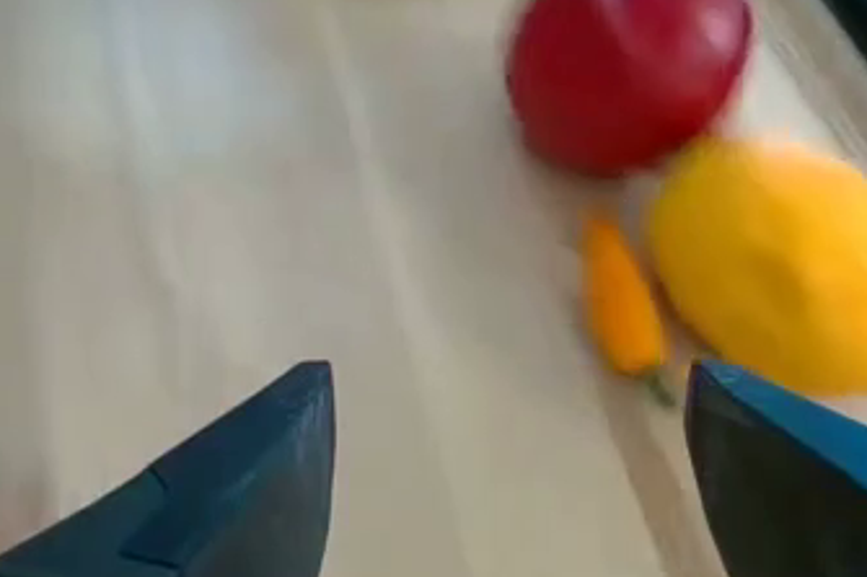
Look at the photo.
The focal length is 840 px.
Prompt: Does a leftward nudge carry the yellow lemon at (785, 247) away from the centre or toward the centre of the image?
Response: Toward the centre

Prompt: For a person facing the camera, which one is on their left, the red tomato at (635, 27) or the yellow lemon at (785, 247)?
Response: The yellow lemon

